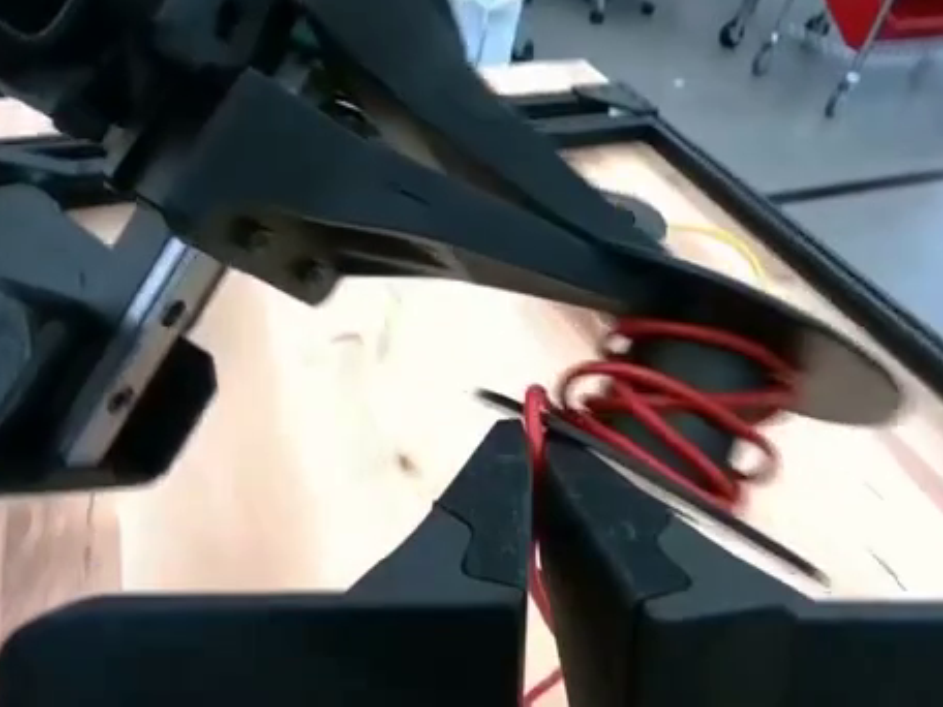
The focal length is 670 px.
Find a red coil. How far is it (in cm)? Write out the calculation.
Location: (644, 393)
Endpoints: (647, 464), (669, 323)
Span in the image = sqrt((669 - 647)^2 + (464 - 323)^2) = 143 px
Real span ≈ 2.5 cm
Depth = focal length * real span / span in the image = 670 * 2.5 / 143 = 11.7 cm
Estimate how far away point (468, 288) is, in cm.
43.3
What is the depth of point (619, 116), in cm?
60.4
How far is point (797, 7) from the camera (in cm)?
297.6
